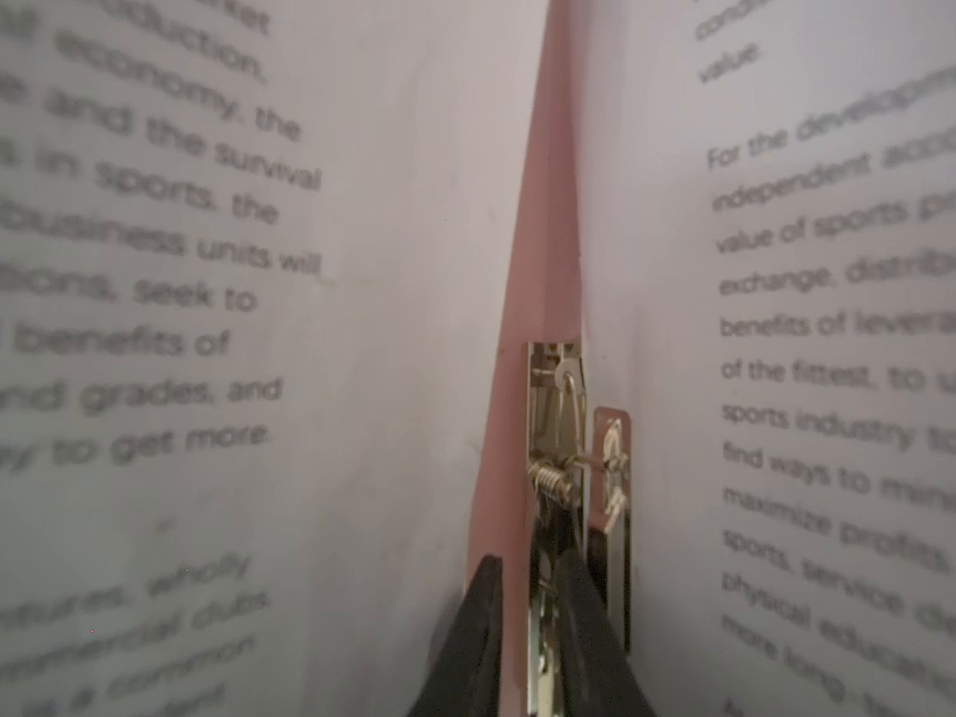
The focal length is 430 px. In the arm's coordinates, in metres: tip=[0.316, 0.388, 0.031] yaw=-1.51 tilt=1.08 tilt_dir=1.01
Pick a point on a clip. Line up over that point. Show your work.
Clip: at (579, 480)
Where the gripper would land: (525, 577)
Offset right in the image ≈ 0.010 m
Offset up in the image ≈ 0.021 m
Image right, in the arm's axes = (cos(yaw), sin(yaw)) = (cos(-1.51), sin(-1.51)) = (0.061, -0.998)
Image up, in the arm's axes = (-sin(yaw), cos(yaw)) = (0.998, 0.061)
Move = offset right * image right + offset up * image up = 0.010 * (0.061, -0.998) + 0.021 * (0.998, 0.061) = (0.022, -0.009) m
Target = tip + move = (0.316, 0.388) + (0.022, -0.009) = (0.338, 0.379) m
Distance to move = sqrt(0.022^2 + (-0.009)^2) = 0.024 m
Lined up already (within 0.02 m)? 0.024 >= 0.02, so no
